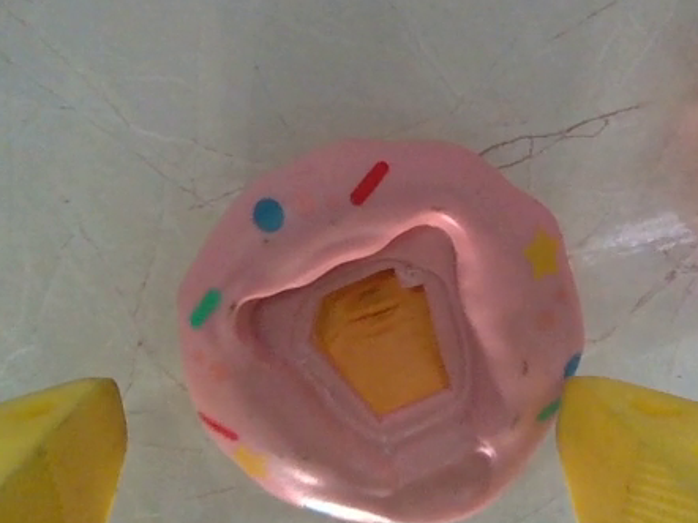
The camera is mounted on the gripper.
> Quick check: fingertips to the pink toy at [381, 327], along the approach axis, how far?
0.7 centimeters
